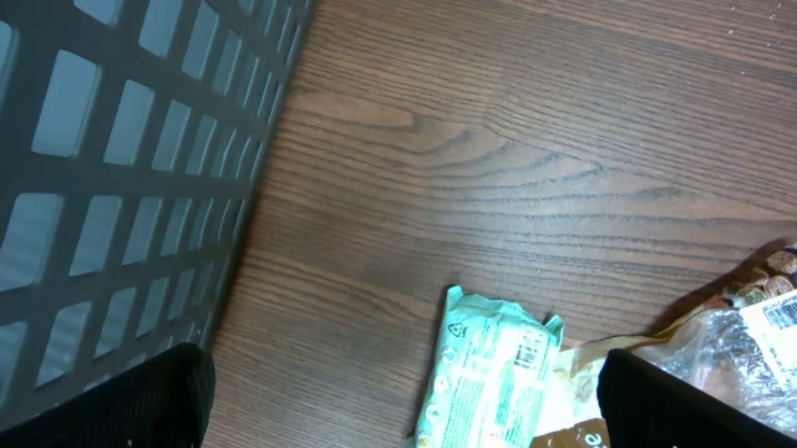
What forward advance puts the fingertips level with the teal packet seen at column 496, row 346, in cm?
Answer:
12.6 cm in the pointing direction.
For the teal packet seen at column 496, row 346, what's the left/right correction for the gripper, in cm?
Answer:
It comes to 6.2 cm right.
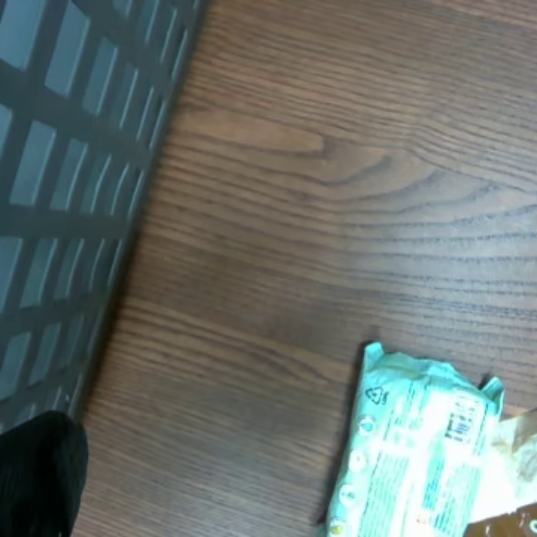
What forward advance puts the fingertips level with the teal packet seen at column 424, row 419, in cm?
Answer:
12.5 cm in the pointing direction.
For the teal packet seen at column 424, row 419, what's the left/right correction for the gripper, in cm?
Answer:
It comes to 6.2 cm right.
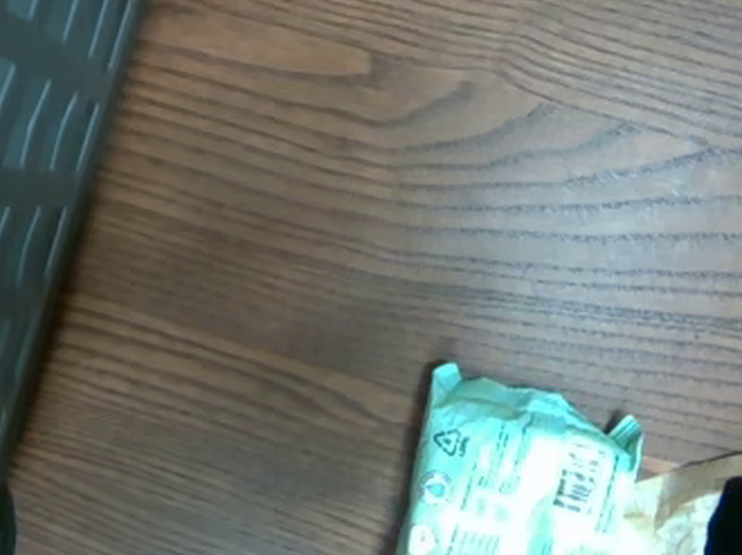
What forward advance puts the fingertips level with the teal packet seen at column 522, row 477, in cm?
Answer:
12.6 cm in the pointing direction.
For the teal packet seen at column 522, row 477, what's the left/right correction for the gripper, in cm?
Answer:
It comes to 6.2 cm right.
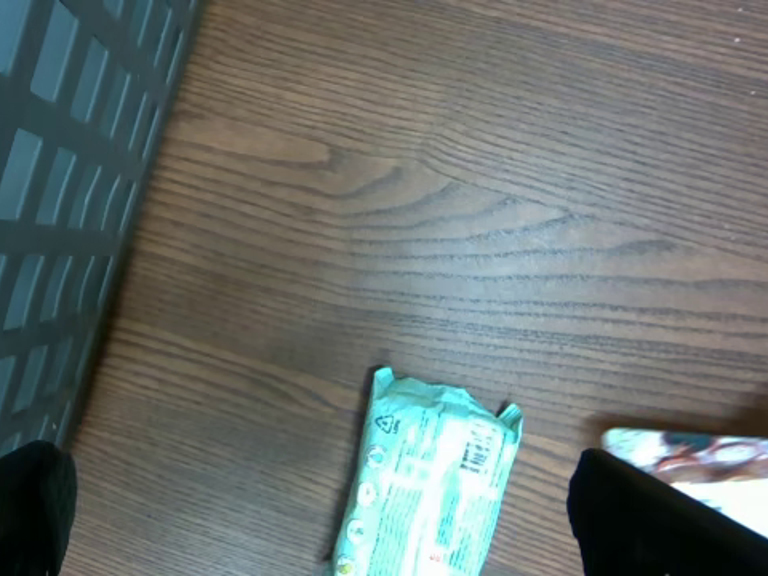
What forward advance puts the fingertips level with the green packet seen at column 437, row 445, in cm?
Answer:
12.7 cm in the pointing direction.
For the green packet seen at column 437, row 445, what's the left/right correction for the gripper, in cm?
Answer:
It comes to 6.2 cm right.
